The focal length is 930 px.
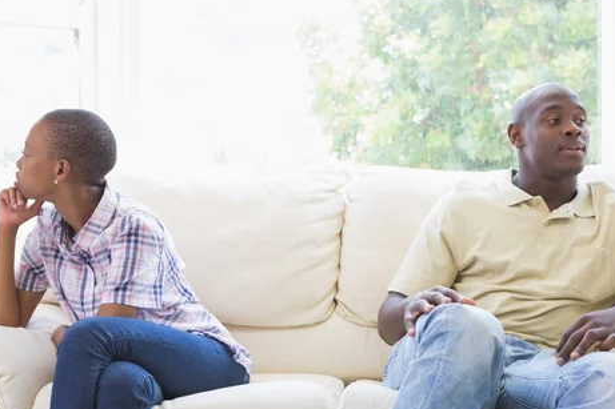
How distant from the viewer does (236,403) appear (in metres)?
1.86

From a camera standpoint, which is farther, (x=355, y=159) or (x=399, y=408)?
(x=355, y=159)

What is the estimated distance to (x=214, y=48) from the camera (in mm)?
3173

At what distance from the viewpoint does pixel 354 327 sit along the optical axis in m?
2.39

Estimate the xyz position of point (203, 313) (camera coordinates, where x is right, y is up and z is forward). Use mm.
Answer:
(-237, -250, 2138)

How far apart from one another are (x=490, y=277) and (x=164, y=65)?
5.08 feet

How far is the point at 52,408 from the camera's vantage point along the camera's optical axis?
176 cm

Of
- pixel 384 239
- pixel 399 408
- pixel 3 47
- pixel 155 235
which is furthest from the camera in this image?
pixel 3 47

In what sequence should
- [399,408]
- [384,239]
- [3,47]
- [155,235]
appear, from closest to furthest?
[399,408] → [155,235] → [384,239] → [3,47]

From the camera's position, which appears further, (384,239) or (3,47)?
(3,47)

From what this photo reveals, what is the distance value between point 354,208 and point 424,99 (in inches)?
29.3

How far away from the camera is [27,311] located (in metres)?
2.18

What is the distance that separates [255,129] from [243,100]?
108 millimetres

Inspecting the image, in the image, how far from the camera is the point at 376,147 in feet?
10.2

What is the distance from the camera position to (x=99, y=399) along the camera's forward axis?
5.72 feet

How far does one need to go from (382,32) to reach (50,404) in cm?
175

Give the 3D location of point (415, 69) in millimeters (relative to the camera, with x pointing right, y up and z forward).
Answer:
(357, 445, 3068)

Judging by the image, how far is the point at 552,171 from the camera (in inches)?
83.6

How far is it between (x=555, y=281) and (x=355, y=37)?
1.33 meters

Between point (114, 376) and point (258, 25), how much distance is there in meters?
1.69

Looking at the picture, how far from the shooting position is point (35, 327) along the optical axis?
85.1 inches

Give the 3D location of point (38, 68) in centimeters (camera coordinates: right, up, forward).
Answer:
(-85, 43, 297)
